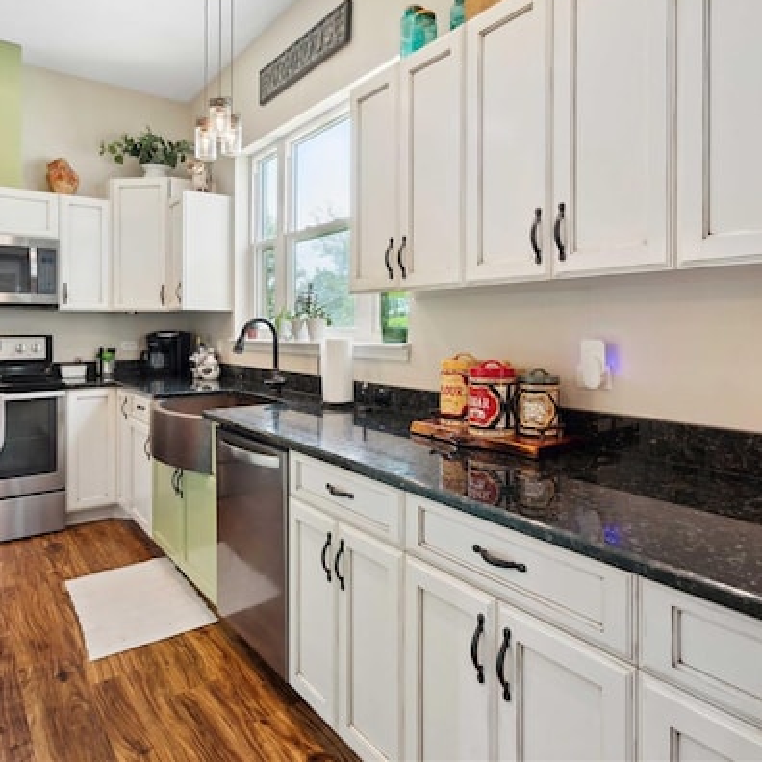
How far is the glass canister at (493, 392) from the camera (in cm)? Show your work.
Opposite edges: (491, 359), (491, 433)
Physical size ≈ 21.9 cm
Size in the image = 433 - 359 = 74 px
Focal length ≈ 580 px
Distance = focal length · physical size / size in the image = 580 · 21.9 / 74 = 171.6 cm
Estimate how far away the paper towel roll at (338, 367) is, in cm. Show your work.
Opposite edges: (336, 337), (336, 405)
Physical size ≈ 30.4 cm
Size in the image = 405 - 337 = 68 px
Distance = focal length · physical size / size in the image = 580 · 30.4 / 68 = 259.3 cm
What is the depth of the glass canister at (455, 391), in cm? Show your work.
Opposite edges: (460, 353), (447, 419)
Physical size ≈ 22.6 cm
Size in the image = √((460 - 447)² + (419 - 353)²) = 67 px
Distance = focal length · physical size / size in the image = 580 · 22.6 / 67 = 195.6 cm
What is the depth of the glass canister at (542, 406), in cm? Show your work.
Opposite edges: (538, 367), (538, 436)
Physical size ≈ 19.7 cm
Size in the image = 436 - 367 = 69 px
Distance = focal length · physical size / size in the image = 580 · 19.7 / 69 = 165.6 cm
